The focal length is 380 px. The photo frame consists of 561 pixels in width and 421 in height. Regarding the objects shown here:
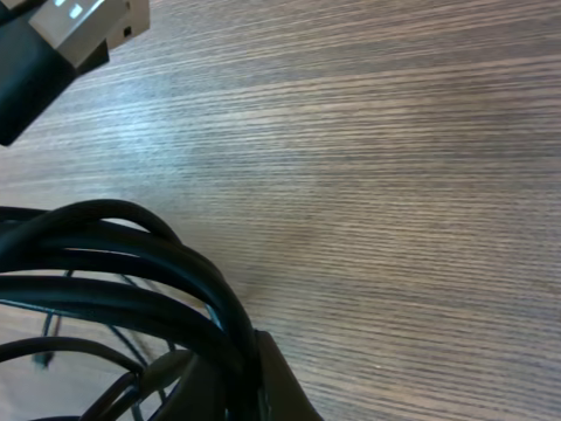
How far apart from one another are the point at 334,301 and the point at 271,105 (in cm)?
9.8

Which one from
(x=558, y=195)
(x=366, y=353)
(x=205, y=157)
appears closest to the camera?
(x=558, y=195)

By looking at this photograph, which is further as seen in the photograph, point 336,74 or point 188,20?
point 188,20

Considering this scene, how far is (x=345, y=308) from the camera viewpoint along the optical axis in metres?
0.178

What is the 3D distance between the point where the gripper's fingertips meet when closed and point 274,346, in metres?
0.016

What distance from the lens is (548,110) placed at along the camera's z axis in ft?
0.494

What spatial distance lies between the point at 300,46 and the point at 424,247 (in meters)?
0.107

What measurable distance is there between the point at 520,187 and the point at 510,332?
0.186 feet

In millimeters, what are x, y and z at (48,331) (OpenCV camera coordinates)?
(-161, 84, 246)

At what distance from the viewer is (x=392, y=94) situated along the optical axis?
16.9 cm

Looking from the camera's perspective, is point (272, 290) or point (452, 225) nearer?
point (452, 225)

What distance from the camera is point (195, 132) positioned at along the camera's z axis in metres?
0.202

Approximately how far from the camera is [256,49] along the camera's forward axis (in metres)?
0.189

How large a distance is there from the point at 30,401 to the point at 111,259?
25.7 centimetres

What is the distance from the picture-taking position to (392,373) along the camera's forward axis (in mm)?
172

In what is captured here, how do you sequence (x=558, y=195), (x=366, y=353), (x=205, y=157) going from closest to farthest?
1. (x=558, y=195)
2. (x=366, y=353)
3. (x=205, y=157)

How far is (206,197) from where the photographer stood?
201 mm

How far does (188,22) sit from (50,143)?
12.6 cm

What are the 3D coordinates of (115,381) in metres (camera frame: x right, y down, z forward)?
(-0.104, 0.107, 0.227)

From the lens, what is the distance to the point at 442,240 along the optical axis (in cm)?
16.4

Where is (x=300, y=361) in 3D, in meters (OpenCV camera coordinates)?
(0.009, 0.074, 0.186)

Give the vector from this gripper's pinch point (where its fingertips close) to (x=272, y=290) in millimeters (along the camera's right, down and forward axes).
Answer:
(6, 5, 96)

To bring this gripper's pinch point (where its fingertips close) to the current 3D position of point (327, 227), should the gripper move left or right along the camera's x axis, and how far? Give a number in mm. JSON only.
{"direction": "right", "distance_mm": 31}

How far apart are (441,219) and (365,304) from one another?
0.162 ft

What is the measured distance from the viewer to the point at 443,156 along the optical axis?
0.163 m

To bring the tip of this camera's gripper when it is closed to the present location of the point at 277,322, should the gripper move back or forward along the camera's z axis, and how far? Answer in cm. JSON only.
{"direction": "forward", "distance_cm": 9.5}
